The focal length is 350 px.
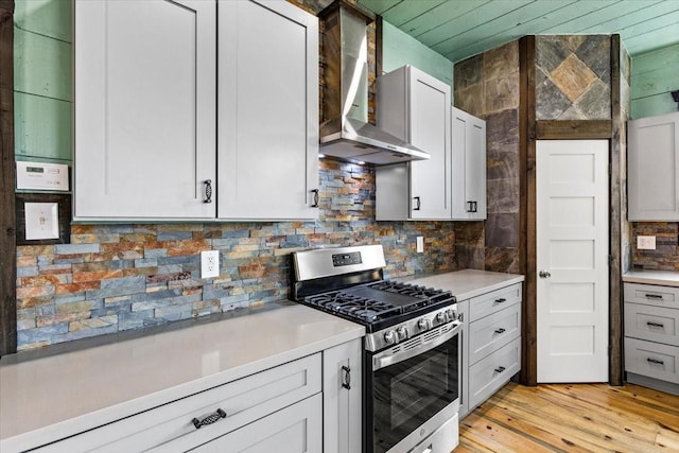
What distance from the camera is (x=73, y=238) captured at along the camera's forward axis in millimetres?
1347

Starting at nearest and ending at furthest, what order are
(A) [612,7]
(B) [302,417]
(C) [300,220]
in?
(B) [302,417]
(C) [300,220]
(A) [612,7]

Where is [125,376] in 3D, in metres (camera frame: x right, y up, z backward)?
(-0.64, -0.45, -1.05)

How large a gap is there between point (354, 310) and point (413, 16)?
2.18m

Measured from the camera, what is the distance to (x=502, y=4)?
2.44 meters

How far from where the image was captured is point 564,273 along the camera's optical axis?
291cm

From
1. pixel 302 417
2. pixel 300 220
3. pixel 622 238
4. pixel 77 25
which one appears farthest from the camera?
pixel 622 238

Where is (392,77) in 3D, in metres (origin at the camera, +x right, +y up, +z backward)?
(0.36, 1.02, -2.40)

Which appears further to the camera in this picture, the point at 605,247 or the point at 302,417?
the point at 605,247

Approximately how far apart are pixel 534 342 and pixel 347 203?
6.52 ft

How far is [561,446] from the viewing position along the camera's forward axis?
6.94 feet

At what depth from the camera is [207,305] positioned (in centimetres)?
171

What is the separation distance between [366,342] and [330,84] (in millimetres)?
1536

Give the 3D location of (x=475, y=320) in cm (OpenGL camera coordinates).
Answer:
(92, -64, -236)

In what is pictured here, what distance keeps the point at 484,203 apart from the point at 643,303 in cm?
146

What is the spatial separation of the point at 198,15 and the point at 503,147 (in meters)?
2.60

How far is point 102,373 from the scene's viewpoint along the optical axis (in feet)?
3.51

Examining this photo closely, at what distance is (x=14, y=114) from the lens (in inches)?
47.7

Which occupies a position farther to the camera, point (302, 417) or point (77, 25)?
point (302, 417)

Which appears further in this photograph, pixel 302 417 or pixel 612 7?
pixel 612 7

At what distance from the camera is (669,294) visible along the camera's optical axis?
2.70 meters

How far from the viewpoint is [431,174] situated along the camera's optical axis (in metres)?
2.50

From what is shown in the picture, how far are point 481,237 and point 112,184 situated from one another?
290cm
